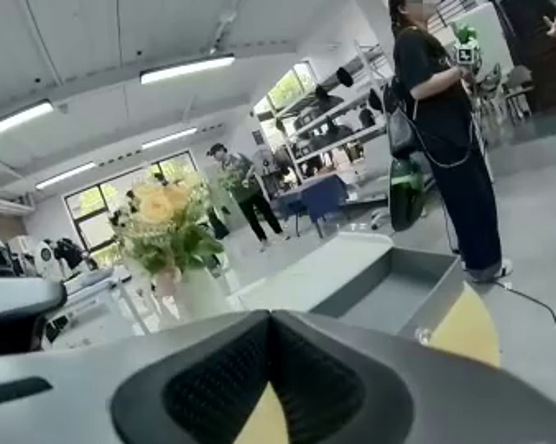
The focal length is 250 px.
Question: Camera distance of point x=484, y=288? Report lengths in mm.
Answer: Its depth is about 1067 mm.

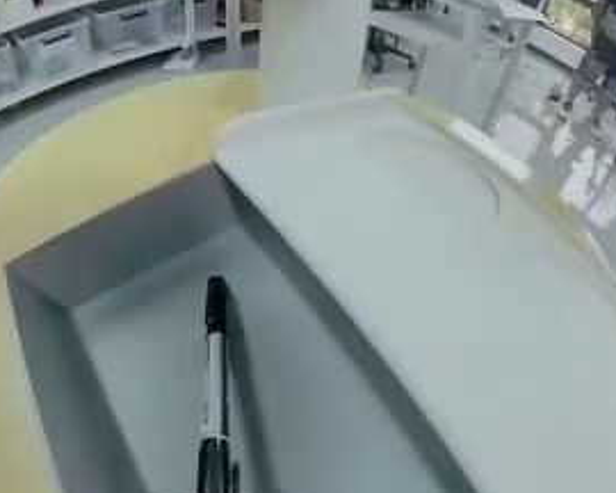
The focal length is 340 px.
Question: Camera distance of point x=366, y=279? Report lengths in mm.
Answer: Its depth is about 120 mm.

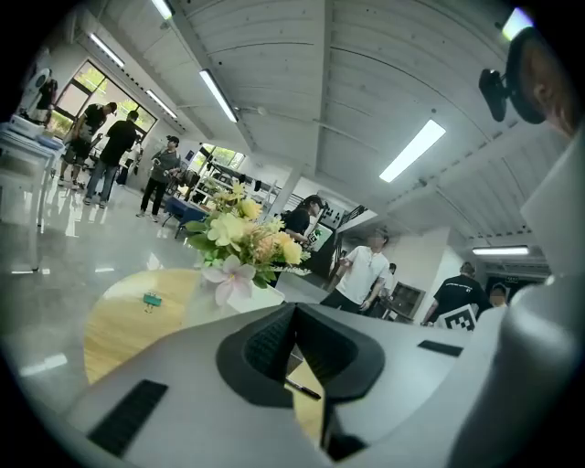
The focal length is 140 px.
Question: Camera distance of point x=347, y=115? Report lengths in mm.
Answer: Its depth is about 1471 mm.

